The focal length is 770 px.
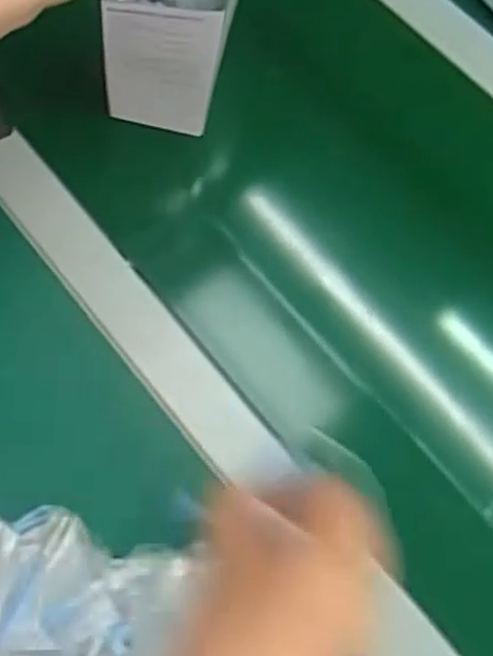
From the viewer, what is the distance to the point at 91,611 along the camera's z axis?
0.45 meters

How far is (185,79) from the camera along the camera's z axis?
48.2 centimetres

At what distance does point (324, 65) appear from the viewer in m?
0.62

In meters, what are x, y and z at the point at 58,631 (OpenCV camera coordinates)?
(-0.102, 0.153, 0.441)

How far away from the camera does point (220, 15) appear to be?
1.341 ft

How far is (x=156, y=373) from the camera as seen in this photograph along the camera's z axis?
1.740 ft

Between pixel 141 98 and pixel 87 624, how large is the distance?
1.038ft

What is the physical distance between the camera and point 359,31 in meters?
0.62

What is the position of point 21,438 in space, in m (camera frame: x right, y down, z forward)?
(-0.144, 0.067, 0.500)

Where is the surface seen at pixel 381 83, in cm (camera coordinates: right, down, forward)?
(11.2, -20.3, 62.6)

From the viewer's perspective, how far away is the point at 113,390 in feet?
1.67

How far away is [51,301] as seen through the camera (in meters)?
0.51

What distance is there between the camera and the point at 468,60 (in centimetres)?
62.9
